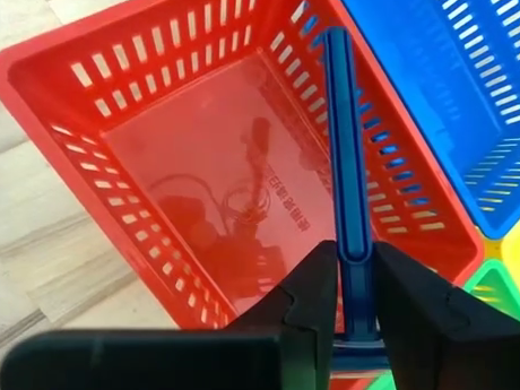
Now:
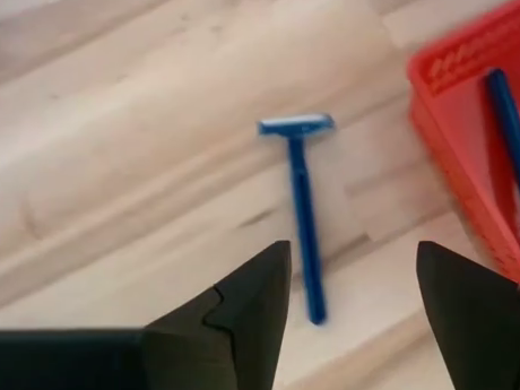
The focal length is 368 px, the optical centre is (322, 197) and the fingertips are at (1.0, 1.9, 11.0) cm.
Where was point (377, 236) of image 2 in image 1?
[54, 314]
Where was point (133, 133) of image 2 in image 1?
out of view
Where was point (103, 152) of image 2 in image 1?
out of view
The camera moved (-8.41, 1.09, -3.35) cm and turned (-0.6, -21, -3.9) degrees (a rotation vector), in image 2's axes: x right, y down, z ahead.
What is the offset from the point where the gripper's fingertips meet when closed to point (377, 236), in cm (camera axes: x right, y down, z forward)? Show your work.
In image 1: (54, 314)
Lens distortion: small
Without the rotation = (54, 314) rotated by (0.6, 21, 3.9) degrees = (218, 280)
Parallax in x = 218 - 377 = -159 px
Pixels from centre = 218 - 322 = -104 px
Depth = (focal length * move right - pixels from centre * move ahead) / parallax = (368 * (-8.41) - (-104) * (-3.35)) / (-159) = (-3094.88 - 348.4) / (-159) = -3443.28 / (-159) = 21.7 cm
Right of the camera = (x - centre x) * depth / focal length = (377 - 322) * 21.7 / 368 = 3.2 cm
Down from the camera = (y - centre y) * depth / focal length = (236 - 197) * 21.7 / 368 = 2.3 cm
From the fingertips = (right, down, depth) - fingertips = (3.2, 2.3, 21.7) - (1.0, 1.9, 11.0) = (2.2, 0.4, 10.7) cm
Between the fingers? no
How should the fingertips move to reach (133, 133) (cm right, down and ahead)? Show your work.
In image 1: out of view, so can't triangulate
Estimated depth ≈ 20.0 cm
Right of the camera = (x - centre x) * depth / focal length = (133 - 322) * 20.0 / 368 = -10.3 cm
Down from the camera = (y - centre y) * depth / focal length = (133 - 197) * 20.0 / 368 = -3.5 cm
From the fingertips = (right, down, depth) - fingertips = (-10.3, -3.5, 20.0) - (1.0, 1.9, 11.0) = (-11.3, -5.4, 9.0) cm
Between the fingers? no
